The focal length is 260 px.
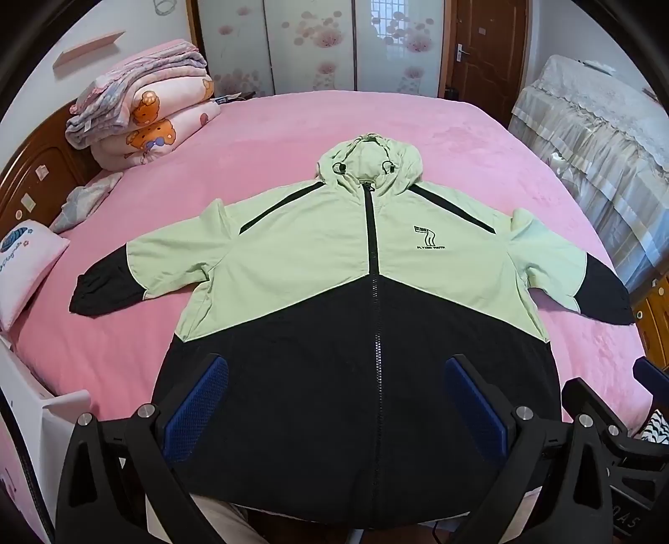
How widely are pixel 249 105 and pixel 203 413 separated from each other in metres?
1.590

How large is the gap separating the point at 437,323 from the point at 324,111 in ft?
3.408

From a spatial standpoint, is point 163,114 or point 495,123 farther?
point 495,123

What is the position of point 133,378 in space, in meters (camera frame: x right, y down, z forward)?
(-0.306, 0.146, 0.288)

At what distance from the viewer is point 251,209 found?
0.506m

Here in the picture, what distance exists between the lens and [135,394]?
274 mm

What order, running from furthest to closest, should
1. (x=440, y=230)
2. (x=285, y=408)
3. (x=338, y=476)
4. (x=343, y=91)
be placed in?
(x=343, y=91), (x=440, y=230), (x=285, y=408), (x=338, y=476)

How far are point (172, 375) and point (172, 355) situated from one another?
0.031m

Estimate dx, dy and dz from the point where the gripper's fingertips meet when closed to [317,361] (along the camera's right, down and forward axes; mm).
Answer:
(-18, 59, 172)

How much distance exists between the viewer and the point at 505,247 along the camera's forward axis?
39.3cm

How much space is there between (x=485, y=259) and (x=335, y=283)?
0.261 m

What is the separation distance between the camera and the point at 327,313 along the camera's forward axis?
0.343m

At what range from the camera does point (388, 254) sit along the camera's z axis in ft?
1.339

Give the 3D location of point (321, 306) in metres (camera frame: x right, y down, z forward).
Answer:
(-0.015, 0.031, 0.351)

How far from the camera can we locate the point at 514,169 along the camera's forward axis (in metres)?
0.602

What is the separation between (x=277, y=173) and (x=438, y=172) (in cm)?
41.2

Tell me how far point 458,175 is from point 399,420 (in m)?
0.587

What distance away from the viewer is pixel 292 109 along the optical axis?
39.49 inches

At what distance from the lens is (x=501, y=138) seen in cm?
76.5

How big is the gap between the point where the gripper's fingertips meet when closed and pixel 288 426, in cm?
18.1

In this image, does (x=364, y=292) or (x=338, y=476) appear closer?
(x=338, y=476)

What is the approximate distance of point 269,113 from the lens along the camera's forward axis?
39.63 inches

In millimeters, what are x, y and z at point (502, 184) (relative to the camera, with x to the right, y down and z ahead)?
(459, -266, 547)

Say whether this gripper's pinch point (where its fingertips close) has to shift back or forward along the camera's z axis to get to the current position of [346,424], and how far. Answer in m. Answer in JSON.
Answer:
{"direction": "forward", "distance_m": 0.123}

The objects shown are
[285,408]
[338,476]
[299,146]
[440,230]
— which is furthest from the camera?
[299,146]

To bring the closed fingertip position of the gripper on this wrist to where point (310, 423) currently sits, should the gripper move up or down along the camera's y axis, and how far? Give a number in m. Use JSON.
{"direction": "down", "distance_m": 0.121}

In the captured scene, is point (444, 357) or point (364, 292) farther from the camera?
point (364, 292)
